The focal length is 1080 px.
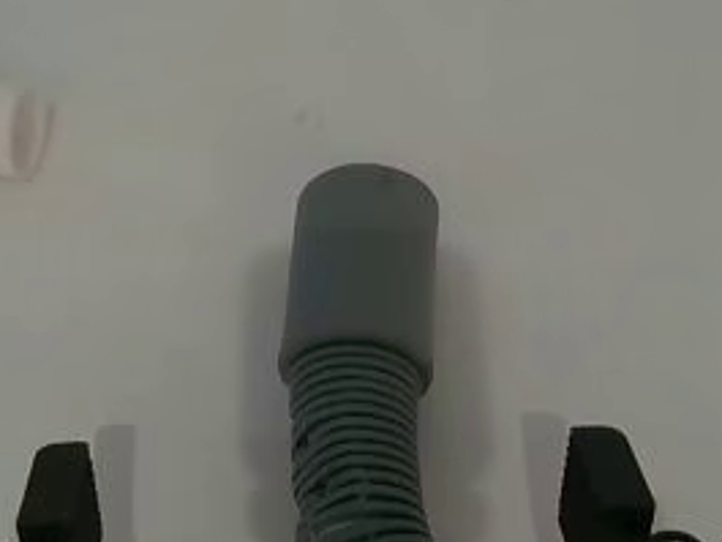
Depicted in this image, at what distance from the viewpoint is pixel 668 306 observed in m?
0.223

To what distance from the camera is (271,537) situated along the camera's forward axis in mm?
199

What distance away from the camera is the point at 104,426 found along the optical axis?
211mm

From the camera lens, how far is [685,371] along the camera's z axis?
216 mm
